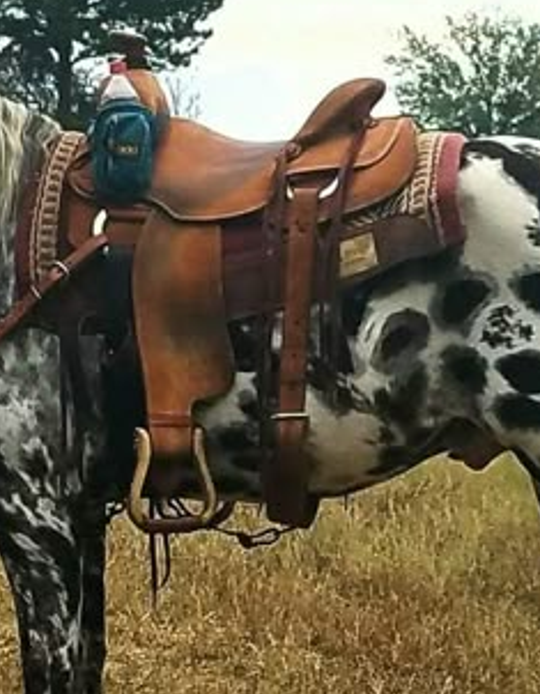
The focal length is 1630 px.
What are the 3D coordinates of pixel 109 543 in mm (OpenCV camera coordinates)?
(-715, 873, 7220)

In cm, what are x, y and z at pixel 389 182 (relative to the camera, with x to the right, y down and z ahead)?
(27, -37, 367)

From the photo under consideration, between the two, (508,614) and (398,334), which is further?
(508,614)

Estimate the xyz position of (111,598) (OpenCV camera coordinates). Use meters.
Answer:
(-0.62, 0.98, 6.32)

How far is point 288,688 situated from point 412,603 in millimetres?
1042

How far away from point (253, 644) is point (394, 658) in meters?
0.52

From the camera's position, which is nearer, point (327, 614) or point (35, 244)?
point (35, 244)

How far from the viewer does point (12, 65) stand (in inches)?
1139

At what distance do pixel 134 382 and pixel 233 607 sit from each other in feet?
8.04

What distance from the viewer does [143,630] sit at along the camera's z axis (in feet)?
19.3

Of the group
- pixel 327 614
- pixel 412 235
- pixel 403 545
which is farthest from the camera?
pixel 403 545

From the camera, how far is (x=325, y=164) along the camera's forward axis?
374 cm

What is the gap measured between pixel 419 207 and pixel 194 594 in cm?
297

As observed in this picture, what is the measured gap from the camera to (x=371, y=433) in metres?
3.76

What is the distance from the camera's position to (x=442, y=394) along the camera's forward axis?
3742 mm

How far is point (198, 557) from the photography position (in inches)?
270

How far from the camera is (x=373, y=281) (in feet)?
12.1

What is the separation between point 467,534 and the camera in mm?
7405

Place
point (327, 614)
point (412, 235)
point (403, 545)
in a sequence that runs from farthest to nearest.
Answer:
point (403, 545), point (327, 614), point (412, 235)

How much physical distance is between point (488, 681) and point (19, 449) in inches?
81.4

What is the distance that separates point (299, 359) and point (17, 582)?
34.3 inches

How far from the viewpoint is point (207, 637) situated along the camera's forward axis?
18.8 feet
